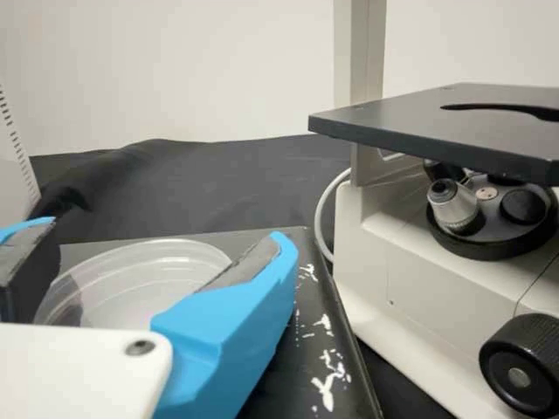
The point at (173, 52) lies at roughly 1.030 m from the camera.
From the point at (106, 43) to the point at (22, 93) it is 0.285 m.
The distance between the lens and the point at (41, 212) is 0.572 m.
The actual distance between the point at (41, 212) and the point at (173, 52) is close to 0.629 m.
